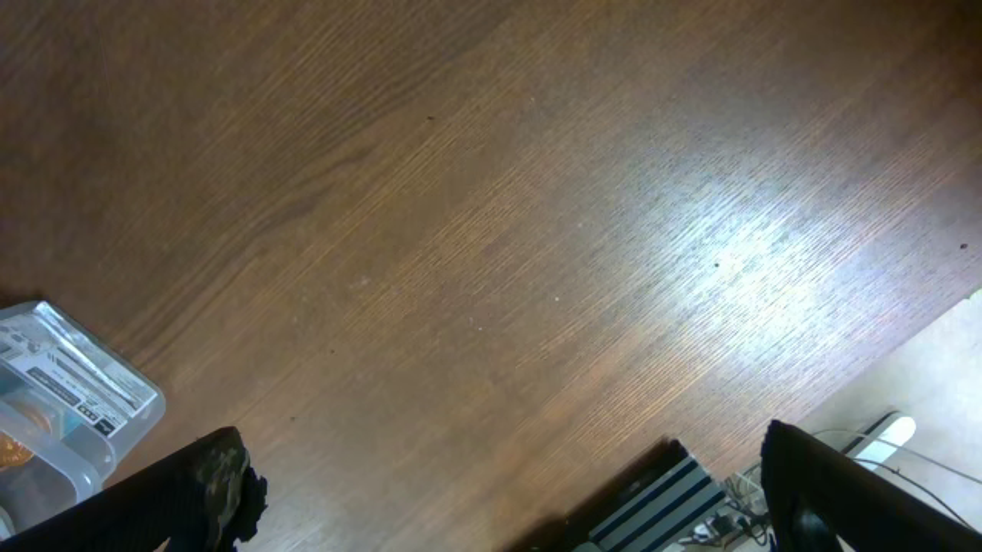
Q: left or right for the container located at (80, 404)
A: The answer is left.
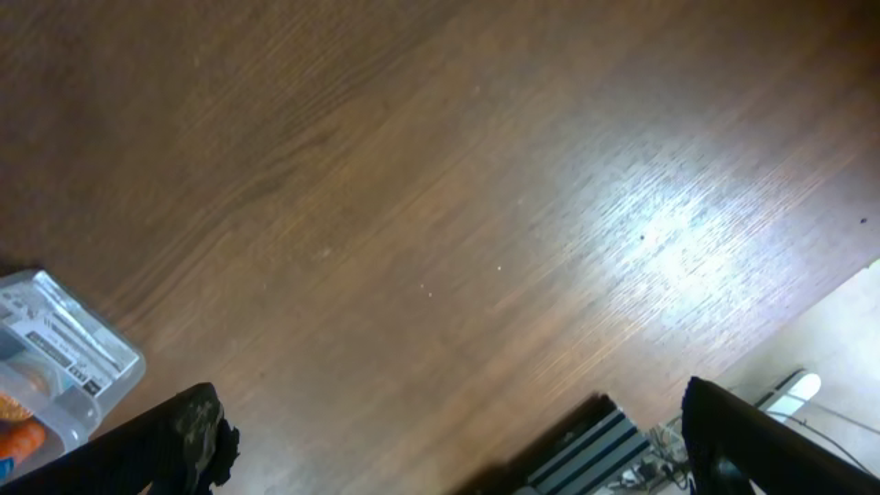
Q: left or right for the orange bottle located at (22, 439)
A: The answer is left.
